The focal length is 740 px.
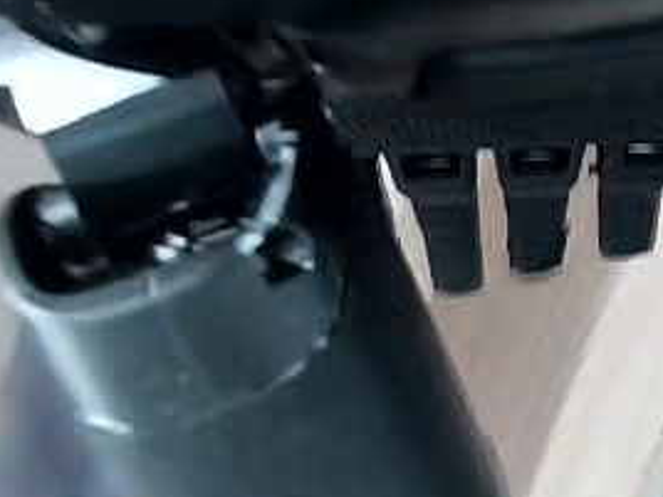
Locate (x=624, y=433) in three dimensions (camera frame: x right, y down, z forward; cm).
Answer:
(25.2, 15.9, 60.4)

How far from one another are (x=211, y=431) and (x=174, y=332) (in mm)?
10

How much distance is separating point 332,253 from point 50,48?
0.024 metres

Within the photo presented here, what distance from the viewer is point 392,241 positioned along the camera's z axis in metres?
0.070

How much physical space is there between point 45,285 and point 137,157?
0.045 feet

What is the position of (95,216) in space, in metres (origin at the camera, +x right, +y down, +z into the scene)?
(-0.018, -0.002, 0.063)

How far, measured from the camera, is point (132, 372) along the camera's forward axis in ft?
0.211

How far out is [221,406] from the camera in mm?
66

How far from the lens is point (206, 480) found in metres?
0.069

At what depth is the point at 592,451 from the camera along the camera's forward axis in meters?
0.623

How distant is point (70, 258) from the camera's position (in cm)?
6.5

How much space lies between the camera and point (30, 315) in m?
0.064

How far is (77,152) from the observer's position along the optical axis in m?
0.060

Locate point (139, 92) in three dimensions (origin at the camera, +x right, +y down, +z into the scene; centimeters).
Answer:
(-1.3, -1.0, 5.7)

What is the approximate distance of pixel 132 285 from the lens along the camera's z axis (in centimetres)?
6.3
